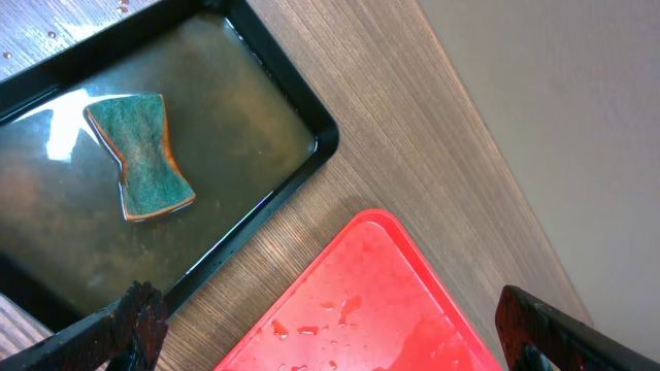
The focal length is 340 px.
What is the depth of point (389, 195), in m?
0.41
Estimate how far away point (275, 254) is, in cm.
33.3
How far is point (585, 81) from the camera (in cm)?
38.8
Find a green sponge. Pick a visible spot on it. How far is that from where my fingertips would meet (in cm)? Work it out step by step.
Where the fingertips would meet: at (328, 305), depth ≈ 9.5 cm
Green sponge: at (139, 155), depth ≈ 24.7 cm
Forward = object depth − fingertip depth = 24.7 − 9.5 = 15.2 cm
Right of the fingertips ≈ -14.2 cm
Down from the fingertips ≈ -5.7 cm
Total distance = √(forward² + right² + down²) = √(15.2² + (-14.2)² + (-5.7)²) = 21.6 cm
